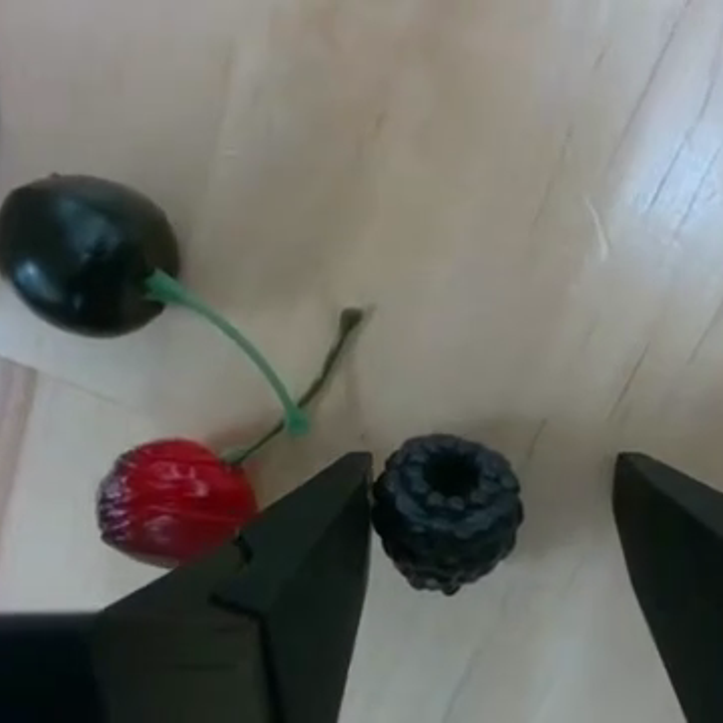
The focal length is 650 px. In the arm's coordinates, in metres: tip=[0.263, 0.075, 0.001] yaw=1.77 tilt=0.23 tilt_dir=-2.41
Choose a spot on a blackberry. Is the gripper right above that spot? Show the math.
Blackberry: pixel (450, 511)
Going straight down, the gripper lands at: (497, 481)
Offset right in the picture ≈ -0.008 m
Offset up in the picture ≈ -0.004 m
Picture right, in the arm's axes = (cos(yaw), sin(yaw)) = (cos(1.77), sin(1.77)) = (-0.198, 0.980)
Picture up, in the arm's axes = (-sin(yaw), cos(yaw)) = (-0.980, -0.198)
Move = offset right · picture right + offset up · picture up = -0.008 · (-0.198, 0.980) + (-0.004) · (-0.980, -0.198) = (0.006, -0.007) m
New position = tip + move = (0.263, 0.075) + (0.006, -0.007) = (0.269, 0.068) m
Distance to move = √(0.006² + (-0.007)²) = 0.009 m
Lined up (within 0.02 m)? 0.009 < 0.02, so yes
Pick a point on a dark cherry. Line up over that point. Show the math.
Dark cherry: pixel (83, 256)
Going straight down, the gripper lands at: (497, 481)
Offset right in the picture ≈ -0.064 m
Offset up in the picture ≈ 0.037 m
Picture right, in the arm's axes = (cos(yaw), sin(yaw)) = (cos(1.77), sin(1.77)) = (-0.198, 0.980)
Picture up, in the arm's axes = (-sin(yaw), cos(yaw)) = (-0.980, -0.198)
Move = offset right · picture right + offset up · picture up = -0.064 · (-0.198, 0.980) + 0.037 · (-0.980, -0.198) = (-0.024, -0.070) m
New position = tip + move = (0.263, 0.075) + (-0.024, -0.070) = (0.239, 0.005) m
Distance to move = √((-0.024)² + (-0.070)²) = 0.074 m
Lined up already (within 0.02 m)? 0.074 ≥ 0.02, so no
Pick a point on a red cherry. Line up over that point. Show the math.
Red cherry: pixel (175, 499)
Going straight down, the gripper lands at: (497, 481)
Offset right in the picture ≈ -0.055 m
Offset up in the picture ≈ -0.003 m
Picture right, in the arm's axes = (cos(yaw), sin(yaw)) = (cos(1.77), sin(1.77)) = (-0.198, 0.980)
Picture up, in the arm's axes = (-sin(yaw), cos(yaw)) = (-0.980, -0.198)
Move = offset right · picture right + offset up · picture up = -0.055 · (-0.198, 0.980) + (-0.003) · (-0.980, -0.198) = (0.014, -0.053) m
New position = tip + move = (0.263, 0.075) + (0.014, -0.053) = (0.277, 0.022) m
Distance to move = √(0.014² + (-0.053)²) = 0.055 m
Lined up already (within 0.02 m)? 0.055 ≥ 0.02, so no
